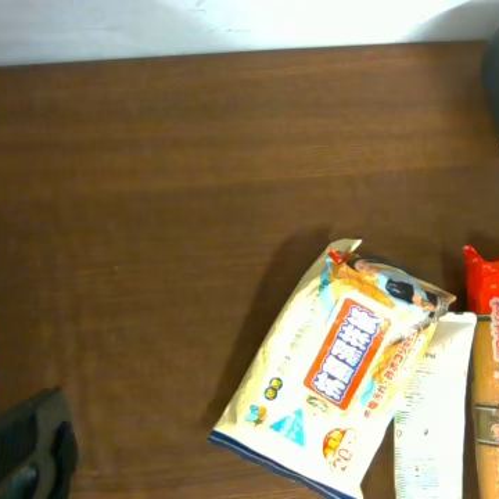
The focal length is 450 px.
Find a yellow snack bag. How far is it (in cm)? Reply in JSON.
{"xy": [305, 417], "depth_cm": 36.9}
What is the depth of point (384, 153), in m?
0.463
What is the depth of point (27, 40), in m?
0.437
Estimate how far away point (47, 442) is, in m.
0.087
